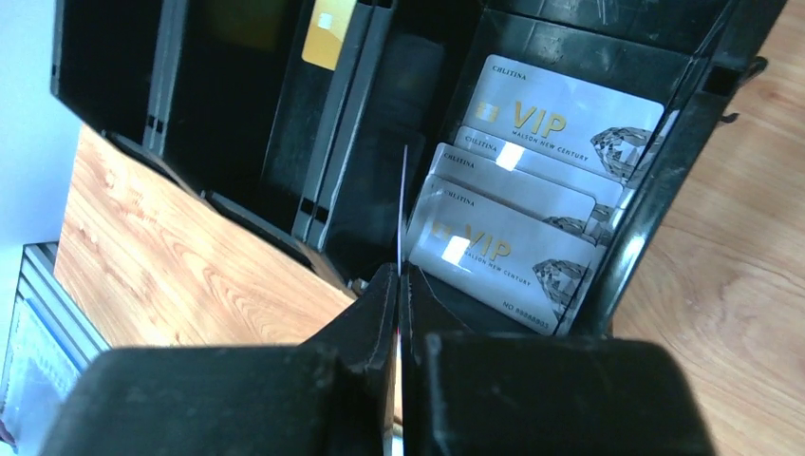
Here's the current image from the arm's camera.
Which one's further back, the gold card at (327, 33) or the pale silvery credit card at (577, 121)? Probably the gold card.
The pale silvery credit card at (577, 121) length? 3.3 inches, roughly.
